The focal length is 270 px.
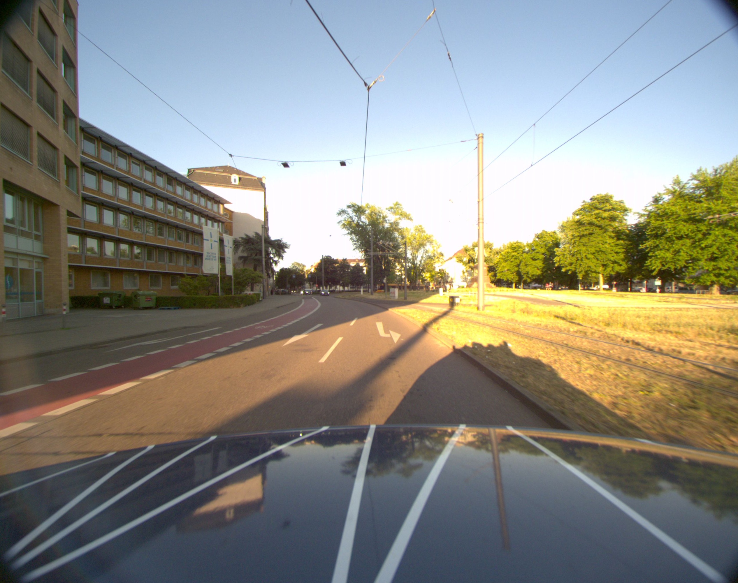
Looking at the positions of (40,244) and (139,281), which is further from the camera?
(139,281)

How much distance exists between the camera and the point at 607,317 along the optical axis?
11.6 metres

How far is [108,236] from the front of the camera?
82.4 ft

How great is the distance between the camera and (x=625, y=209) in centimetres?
4134

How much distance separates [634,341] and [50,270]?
28.8m

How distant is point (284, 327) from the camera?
12693mm

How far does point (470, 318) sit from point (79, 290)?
32560 mm

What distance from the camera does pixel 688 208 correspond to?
31702 mm

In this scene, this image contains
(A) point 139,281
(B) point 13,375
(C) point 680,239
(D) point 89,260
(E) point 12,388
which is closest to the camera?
(E) point 12,388

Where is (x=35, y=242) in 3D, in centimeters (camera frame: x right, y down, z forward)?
(-1934, -283, 1573)

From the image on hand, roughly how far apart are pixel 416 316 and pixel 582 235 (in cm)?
4541

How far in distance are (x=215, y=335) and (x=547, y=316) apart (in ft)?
52.4

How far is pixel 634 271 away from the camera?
136 ft

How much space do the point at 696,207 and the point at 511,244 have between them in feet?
155

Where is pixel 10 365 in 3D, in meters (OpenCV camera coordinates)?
(-9.02, 1.85, 6.81)

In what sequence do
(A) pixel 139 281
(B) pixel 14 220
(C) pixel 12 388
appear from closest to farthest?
(C) pixel 12 388
(B) pixel 14 220
(A) pixel 139 281

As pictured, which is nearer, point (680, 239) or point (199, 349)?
point (199, 349)

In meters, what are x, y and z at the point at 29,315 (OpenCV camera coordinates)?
(-18.97, 1.34, 15.15)

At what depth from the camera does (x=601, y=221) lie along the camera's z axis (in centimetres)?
4048

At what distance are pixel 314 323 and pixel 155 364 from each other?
7.51m

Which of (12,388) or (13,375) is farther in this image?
(13,375)

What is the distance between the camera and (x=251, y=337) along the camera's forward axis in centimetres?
1004

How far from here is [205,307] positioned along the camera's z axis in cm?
2168
